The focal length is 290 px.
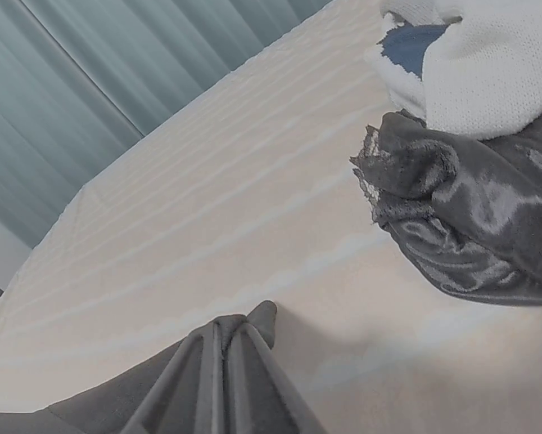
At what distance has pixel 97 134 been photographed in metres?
1.378

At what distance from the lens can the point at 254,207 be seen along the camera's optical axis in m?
0.303

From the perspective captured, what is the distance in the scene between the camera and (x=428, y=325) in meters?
0.143

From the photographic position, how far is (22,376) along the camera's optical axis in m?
0.327

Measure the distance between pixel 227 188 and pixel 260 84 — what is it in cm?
37.7

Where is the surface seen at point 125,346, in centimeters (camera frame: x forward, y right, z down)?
(26.1, -14.1, 13.5)

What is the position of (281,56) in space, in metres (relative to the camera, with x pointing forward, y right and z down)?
(0.701, 0.041, -0.417)

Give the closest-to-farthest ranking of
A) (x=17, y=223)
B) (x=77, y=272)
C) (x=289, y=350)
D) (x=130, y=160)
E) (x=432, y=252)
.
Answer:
1. (x=432, y=252)
2. (x=289, y=350)
3. (x=77, y=272)
4. (x=130, y=160)
5. (x=17, y=223)

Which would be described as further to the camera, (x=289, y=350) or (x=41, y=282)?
(x=41, y=282)

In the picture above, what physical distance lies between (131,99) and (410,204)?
4.869 ft

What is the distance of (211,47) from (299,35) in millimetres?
610

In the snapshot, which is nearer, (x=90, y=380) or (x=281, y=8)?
(x=90, y=380)

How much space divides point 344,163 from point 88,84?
1480 mm

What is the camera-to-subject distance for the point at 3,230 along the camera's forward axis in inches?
68.87

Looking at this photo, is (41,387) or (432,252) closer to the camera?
(432,252)

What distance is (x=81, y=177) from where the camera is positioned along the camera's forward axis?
154.5 centimetres

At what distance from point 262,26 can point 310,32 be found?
1.879 ft

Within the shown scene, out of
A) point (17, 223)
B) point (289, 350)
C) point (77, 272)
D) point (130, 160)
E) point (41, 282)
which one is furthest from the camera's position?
point (17, 223)

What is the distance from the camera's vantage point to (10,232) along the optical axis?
1800mm

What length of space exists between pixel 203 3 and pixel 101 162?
1051 mm

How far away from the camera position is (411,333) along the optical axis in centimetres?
14.5

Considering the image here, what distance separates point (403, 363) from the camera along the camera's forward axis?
0.137 meters

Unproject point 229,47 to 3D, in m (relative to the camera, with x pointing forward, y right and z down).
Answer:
(1.187, -0.171, -0.769)
